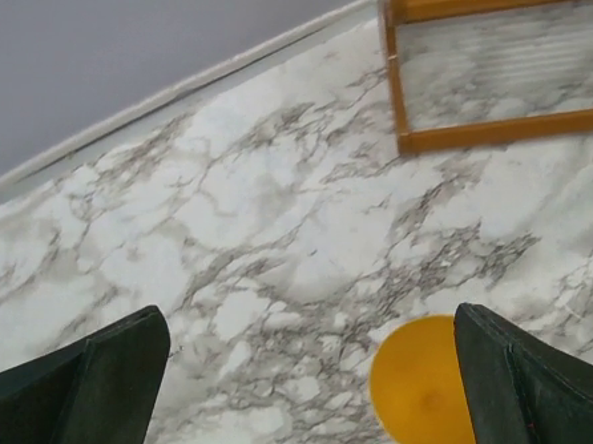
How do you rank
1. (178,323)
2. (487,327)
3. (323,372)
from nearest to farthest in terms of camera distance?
(487,327), (323,372), (178,323)

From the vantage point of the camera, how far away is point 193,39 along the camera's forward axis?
0.598 metres

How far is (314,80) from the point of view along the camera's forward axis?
23.61 inches

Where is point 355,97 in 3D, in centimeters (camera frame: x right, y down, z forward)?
(6.6, -13.6, 57.9)

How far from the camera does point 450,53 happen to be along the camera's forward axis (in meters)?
0.578

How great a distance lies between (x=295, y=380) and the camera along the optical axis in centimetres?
46.3

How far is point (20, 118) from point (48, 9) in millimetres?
134

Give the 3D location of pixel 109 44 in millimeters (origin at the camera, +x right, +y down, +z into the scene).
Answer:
(-192, -183, 563)

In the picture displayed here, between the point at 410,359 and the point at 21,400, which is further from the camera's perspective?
the point at 410,359

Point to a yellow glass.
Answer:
(424, 384)

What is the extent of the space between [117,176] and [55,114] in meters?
0.097

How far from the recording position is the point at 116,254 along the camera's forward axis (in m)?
0.553

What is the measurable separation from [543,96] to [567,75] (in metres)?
0.038

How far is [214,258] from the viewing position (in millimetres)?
529

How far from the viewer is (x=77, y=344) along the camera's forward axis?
113mm

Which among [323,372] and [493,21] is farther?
[493,21]

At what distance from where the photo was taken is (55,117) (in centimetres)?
60.5

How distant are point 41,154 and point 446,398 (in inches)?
21.25
